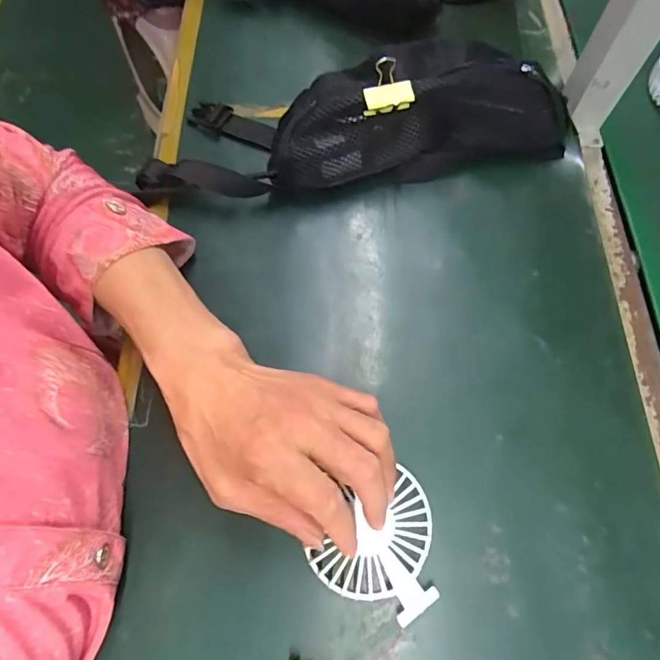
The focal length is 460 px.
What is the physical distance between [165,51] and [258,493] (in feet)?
3.362

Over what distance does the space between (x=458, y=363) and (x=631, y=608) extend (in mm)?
196

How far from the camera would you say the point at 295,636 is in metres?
0.319

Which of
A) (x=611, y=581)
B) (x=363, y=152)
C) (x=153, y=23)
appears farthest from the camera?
(x=153, y=23)

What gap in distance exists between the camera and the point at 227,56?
0.525 m

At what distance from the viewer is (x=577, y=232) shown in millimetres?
393

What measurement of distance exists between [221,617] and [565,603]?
0.755 feet

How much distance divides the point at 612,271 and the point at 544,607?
0.272m

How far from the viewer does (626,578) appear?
30.4 centimetres

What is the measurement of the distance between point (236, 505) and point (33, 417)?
0.399 feet

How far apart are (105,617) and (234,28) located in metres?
0.552

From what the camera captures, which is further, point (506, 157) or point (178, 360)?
point (506, 157)

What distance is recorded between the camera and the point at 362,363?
0.375 meters

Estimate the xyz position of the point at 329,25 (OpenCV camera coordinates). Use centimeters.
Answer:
(0.1, -33.4, 49.1)

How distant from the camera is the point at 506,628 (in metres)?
0.306

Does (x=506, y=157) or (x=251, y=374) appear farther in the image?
(x=506, y=157)

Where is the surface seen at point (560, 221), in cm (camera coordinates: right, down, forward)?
(21.1, -10.0, 39.6)

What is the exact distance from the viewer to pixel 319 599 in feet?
1.059

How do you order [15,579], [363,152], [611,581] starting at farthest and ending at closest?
[363,152]
[611,581]
[15,579]

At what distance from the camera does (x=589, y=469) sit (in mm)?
331

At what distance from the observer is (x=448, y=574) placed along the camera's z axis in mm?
320

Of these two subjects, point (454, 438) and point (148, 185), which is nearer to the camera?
point (454, 438)

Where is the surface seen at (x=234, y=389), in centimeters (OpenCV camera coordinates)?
(-5.4, 3.4, 28.3)
